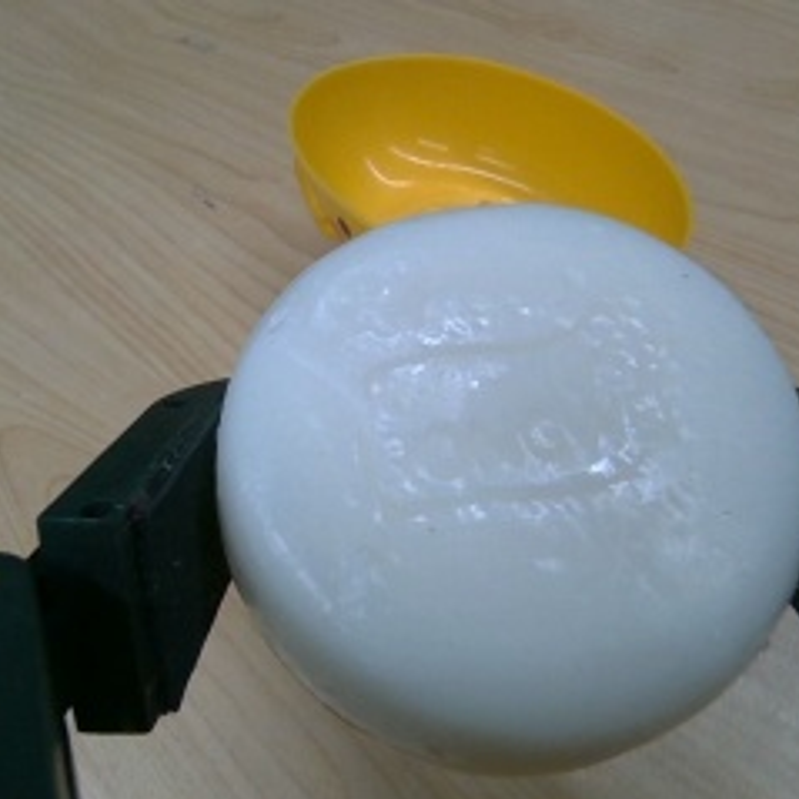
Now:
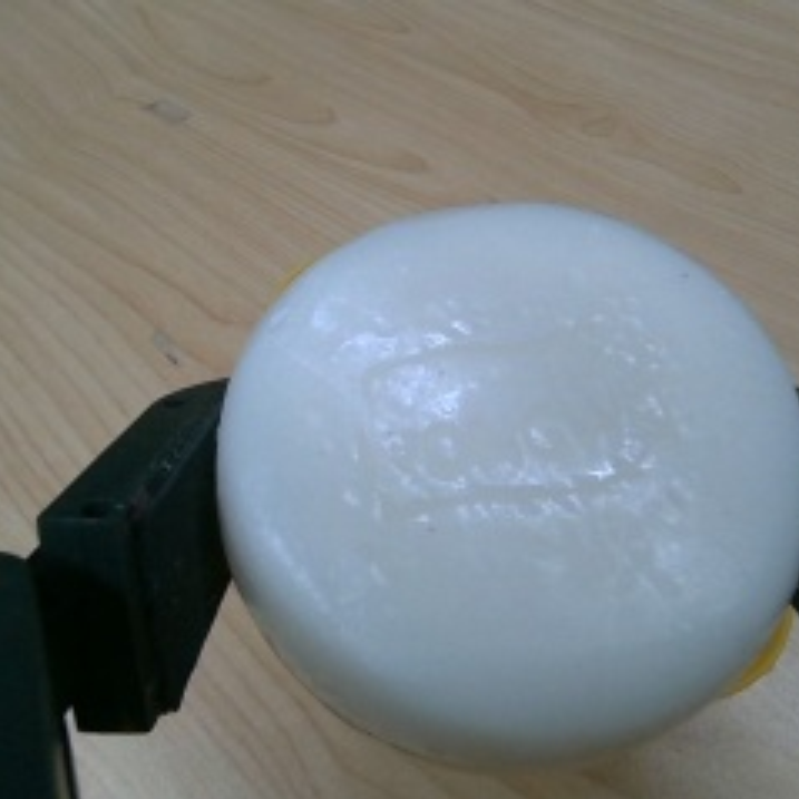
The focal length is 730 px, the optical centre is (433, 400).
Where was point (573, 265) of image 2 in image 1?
moved
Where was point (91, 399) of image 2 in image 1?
[145, 237]
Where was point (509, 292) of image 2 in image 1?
moved
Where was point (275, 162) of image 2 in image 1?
[290, 71]
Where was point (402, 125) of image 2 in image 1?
[396, 42]
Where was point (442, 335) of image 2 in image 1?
moved
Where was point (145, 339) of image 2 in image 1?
[186, 193]
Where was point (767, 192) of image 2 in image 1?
[699, 70]
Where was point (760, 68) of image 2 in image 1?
out of view
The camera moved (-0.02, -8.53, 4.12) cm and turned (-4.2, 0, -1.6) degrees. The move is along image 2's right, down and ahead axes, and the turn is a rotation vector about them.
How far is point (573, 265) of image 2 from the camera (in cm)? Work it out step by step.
Match in image 1: it moved, so can't triangulate
Estimated depth ≈ 8.4 cm
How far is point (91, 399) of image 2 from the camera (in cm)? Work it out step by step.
Match in image 1: (145, 237)
Lens distortion: small
With the camera's turn undone = (145, 237) rotated by (4.2, 0, 1.6) degrees = (145, 172)
Shift in y = 172 - 399 = -227 px
Pixels from centre = 172 - 400 = -228 px
Depth = (focal length · move down - pixels from centre · move ahead) / shift = (730 · (-8.53) - (-228) · 4.12) / (-227) = (-6226.9 - (-939.36)) / (-227) = -5287.54 / (-227) = 23.3 cm
